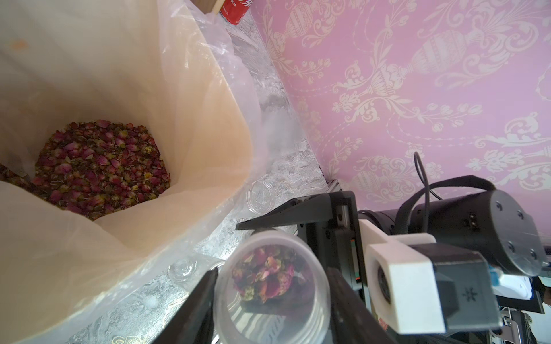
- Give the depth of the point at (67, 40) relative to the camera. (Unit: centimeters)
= 18.2
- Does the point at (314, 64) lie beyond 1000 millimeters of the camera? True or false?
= False.
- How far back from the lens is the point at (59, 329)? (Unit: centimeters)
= 9.6
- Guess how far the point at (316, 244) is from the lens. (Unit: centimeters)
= 18.3
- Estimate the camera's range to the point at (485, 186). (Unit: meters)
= 0.170
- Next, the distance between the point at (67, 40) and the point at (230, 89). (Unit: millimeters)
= 158
